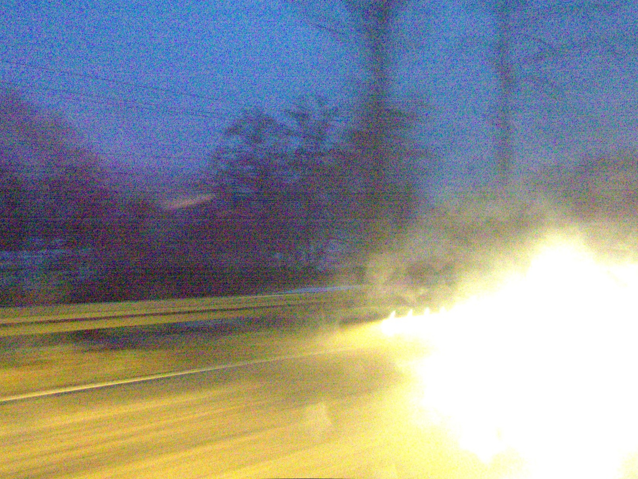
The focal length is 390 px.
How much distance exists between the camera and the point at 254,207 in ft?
141

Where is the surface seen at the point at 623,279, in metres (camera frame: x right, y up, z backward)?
(4.06, -0.52, -5.34)

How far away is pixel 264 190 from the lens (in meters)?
37.8

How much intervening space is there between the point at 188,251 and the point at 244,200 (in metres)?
8.97

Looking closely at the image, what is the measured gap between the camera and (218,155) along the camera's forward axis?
146 feet

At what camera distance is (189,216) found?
126 feet

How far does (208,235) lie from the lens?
34.8 meters

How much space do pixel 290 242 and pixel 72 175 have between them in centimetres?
2240

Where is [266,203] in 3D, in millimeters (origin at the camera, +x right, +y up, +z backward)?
(-5315, 3471, -39588)

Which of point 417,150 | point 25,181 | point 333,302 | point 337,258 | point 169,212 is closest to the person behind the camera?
point 333,302

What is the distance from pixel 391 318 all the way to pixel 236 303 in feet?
10.7

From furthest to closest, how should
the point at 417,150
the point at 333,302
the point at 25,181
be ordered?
the point at 25,181
the point at 417,150
the point at 333,302

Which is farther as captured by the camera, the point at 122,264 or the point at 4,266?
the point at 4,266

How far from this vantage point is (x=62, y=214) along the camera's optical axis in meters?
39.0

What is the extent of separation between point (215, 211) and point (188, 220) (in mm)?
2952

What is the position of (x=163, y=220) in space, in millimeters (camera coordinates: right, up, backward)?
(-18538, 2223, -46361)

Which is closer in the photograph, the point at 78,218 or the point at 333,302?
the point at 333,302

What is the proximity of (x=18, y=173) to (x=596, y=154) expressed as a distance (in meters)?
41.3

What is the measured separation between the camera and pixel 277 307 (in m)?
5.98

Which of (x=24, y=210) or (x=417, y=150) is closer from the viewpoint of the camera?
(x=417, y=150)

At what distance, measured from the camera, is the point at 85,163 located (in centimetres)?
3824

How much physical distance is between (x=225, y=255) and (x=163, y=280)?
547cm

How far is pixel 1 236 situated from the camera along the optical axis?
32612 mm
